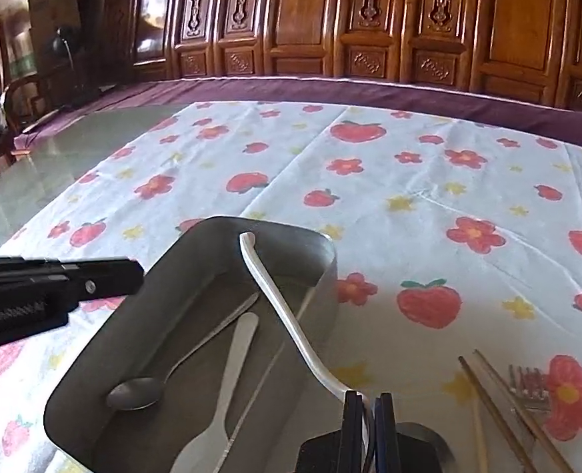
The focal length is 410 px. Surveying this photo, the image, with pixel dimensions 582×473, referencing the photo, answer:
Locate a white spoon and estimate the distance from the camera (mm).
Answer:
(201, 462), 203 mm

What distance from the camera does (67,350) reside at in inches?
11.98

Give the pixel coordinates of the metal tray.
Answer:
(264,230)

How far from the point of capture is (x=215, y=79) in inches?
56.91

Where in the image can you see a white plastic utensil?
(281, 309)

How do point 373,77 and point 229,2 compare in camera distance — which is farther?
point 229,2

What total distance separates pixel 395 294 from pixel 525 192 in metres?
0.24

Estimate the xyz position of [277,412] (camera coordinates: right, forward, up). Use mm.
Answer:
(-10, 216, -97)

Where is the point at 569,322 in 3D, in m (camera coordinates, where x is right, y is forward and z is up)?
(0.214, 0.260, -0.061)

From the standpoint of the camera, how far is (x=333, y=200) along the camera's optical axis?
1.410ft

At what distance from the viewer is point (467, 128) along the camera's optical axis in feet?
1.89

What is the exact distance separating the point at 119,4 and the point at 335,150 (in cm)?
171.3

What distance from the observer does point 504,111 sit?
948 mm

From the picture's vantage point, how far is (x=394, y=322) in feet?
0.94

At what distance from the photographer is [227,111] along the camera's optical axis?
72.5 cm

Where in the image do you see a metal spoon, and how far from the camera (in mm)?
(137, 392), 249 mm

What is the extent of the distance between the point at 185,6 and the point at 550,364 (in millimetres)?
1732

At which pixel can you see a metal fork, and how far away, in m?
[531,389], 0.221 m

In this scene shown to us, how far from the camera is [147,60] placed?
64.14 inches

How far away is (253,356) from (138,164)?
41.9 cm

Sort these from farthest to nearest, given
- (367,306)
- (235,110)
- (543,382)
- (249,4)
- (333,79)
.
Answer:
(249,4) > (333,79) > (235,110) > (367,306) > (543,382)

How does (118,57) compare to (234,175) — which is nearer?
(234,175)
